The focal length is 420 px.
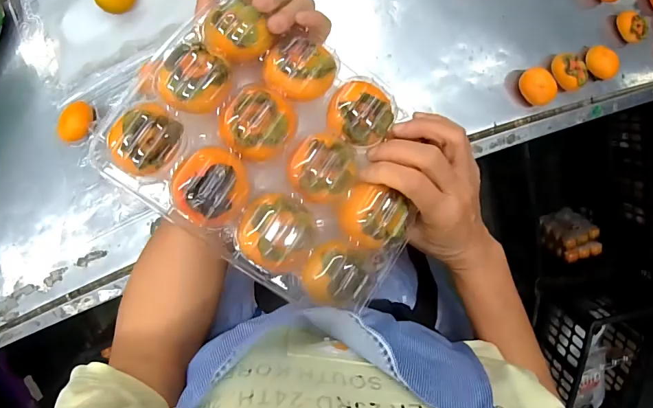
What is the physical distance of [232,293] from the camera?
0.377 m

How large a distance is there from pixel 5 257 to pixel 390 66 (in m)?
0.550

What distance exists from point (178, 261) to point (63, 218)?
260 millimetres

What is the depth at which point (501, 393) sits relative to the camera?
0.216 meters

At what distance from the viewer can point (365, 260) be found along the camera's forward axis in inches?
11.57

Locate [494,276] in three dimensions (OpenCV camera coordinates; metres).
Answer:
(0.143, 0.057, 0.334)

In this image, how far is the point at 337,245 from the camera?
0.937 feet

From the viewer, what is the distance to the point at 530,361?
0.339 m

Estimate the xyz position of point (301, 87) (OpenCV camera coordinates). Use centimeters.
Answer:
(-1.6, -8.0, 28.2)

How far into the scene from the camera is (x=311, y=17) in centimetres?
28.3

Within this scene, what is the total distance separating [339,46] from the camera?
45.4 centimetres

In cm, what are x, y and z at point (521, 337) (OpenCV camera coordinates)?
(17.7, 11.3, 33.8)

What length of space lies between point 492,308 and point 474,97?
10.47 inches

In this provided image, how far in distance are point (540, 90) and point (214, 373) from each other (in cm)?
45.3

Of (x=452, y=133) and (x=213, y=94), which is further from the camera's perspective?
(x=452, y=133)

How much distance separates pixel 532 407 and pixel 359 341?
0.128 metres

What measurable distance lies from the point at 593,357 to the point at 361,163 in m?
1.258

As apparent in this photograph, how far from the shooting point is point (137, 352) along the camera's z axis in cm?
27.6

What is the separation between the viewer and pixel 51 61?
1.396 feet
